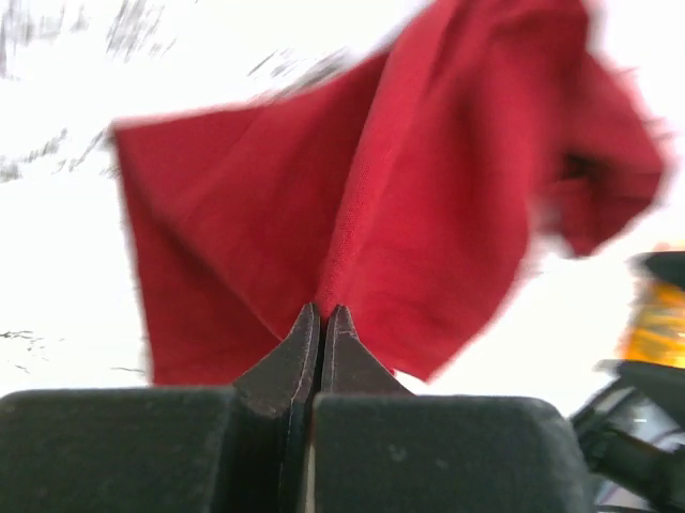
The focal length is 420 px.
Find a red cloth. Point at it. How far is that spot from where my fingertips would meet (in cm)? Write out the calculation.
Where the fingertips would meet: pixel (327, 314), depth ~ 14.9 cm
Red cloth: pixel (400, 218), depth ~ 26.3 cm
Ahead = object depth - fingertip depth = 26.3 - 14.9 = 11.4 cm
Right of the fingertips ~ 4.1 cm
Down from the fingertips ~ -4.6 cm
Total distance = sqrt(ahead**2 + right**2 + down**2) = sqrt(11.4**2 + 4.1**2 + (-4.6)**2) = 13.0 cm
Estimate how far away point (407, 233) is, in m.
0.267
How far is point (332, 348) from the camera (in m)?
0.100
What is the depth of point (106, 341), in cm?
19.1
